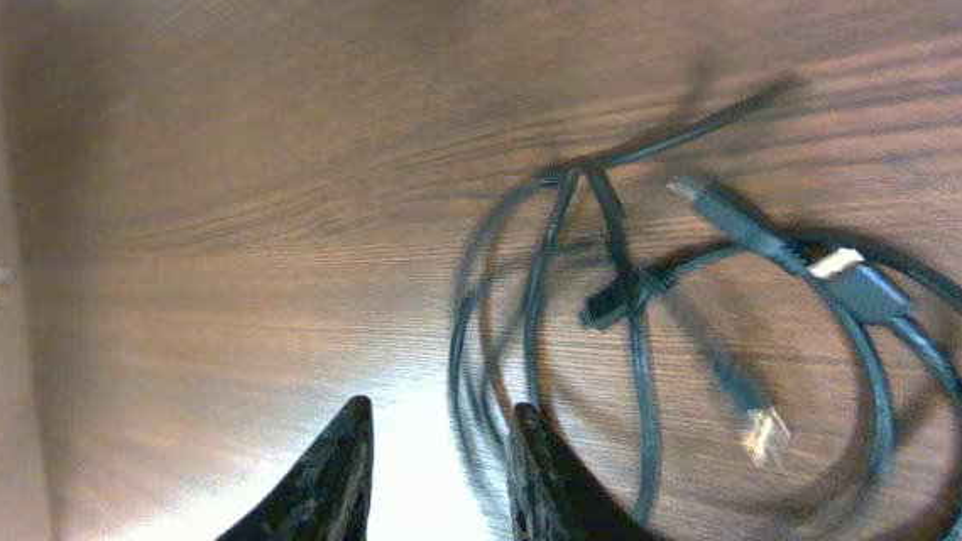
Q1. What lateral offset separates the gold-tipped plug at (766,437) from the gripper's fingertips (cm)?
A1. 12.1 cm right

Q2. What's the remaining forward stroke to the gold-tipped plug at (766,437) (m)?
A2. 0.085 m

